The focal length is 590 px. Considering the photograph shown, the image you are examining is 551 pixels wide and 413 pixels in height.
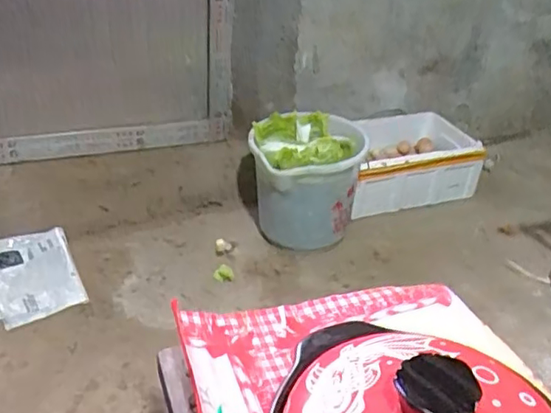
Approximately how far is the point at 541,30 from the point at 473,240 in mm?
930

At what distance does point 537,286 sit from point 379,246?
36.0 centimetres

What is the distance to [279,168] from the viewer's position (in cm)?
123.1

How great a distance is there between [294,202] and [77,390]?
1.867 feet

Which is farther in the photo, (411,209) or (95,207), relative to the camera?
(411,209)

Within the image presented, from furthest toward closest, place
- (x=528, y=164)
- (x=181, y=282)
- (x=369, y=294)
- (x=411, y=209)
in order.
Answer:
(x=528, y=164)
(x=411, y=209)
(x=181, y=282)
(x=369, y=294)

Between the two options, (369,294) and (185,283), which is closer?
(369,294)

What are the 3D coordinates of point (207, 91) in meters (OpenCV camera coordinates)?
(-0.192, -0.327, 1.677)

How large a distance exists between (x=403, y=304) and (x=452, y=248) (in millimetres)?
697

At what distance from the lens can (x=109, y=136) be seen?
148.8 centimetres

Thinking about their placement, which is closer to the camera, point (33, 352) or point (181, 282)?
point (33, 352)

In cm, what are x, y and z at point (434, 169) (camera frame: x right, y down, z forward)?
(41.5, -9.5, 153.7)

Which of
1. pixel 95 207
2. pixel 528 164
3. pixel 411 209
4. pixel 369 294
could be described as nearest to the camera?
pixel 369 294

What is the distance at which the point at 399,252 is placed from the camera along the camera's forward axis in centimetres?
139.1

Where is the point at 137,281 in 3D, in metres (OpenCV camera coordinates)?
(-0.293, 0.159, 1.248)

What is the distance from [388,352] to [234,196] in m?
1.042

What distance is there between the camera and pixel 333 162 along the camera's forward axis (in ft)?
4.028

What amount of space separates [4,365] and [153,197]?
1.769 ft

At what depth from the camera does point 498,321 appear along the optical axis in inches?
49.86

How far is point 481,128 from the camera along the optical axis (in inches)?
77.74

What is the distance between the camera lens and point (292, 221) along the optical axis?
132.8 centimetres

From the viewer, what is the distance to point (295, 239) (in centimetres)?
136.6

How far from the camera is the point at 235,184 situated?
1533mm
